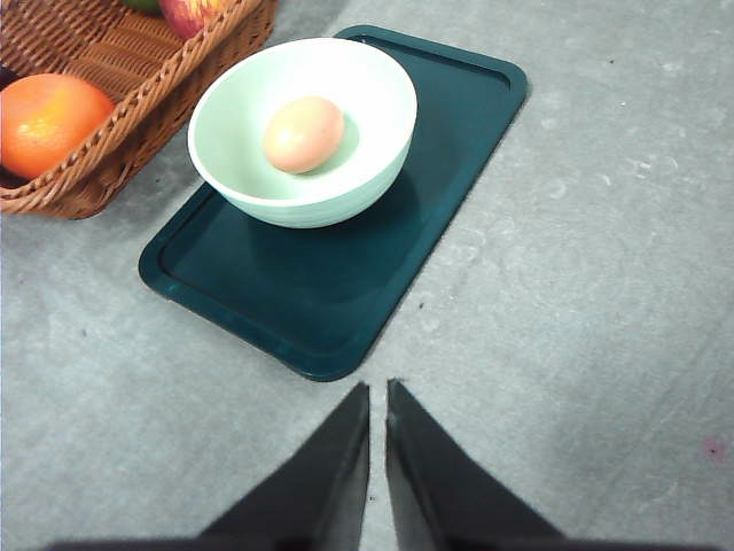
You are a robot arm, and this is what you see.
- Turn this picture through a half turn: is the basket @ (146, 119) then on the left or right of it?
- right
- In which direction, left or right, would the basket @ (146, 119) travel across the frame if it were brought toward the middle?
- right
